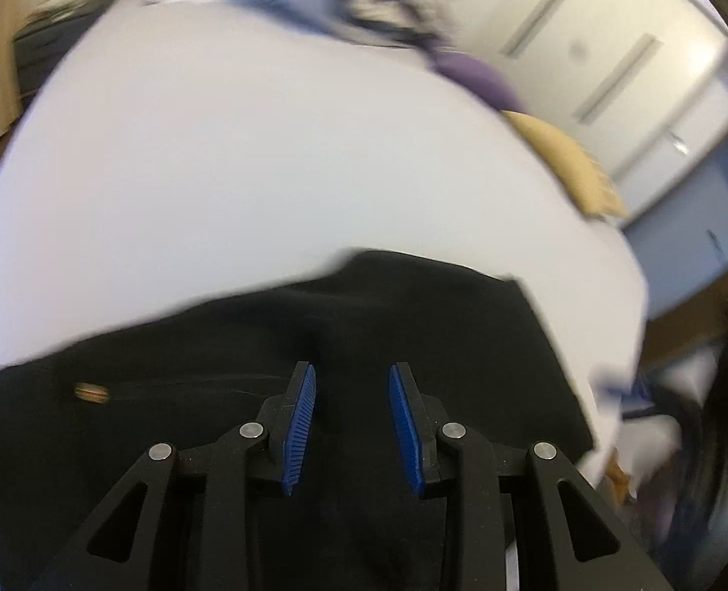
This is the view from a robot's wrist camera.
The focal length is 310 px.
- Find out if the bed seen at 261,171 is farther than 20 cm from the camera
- yes
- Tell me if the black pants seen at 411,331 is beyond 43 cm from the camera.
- no
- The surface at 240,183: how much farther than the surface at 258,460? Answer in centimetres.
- about 16.9 cm
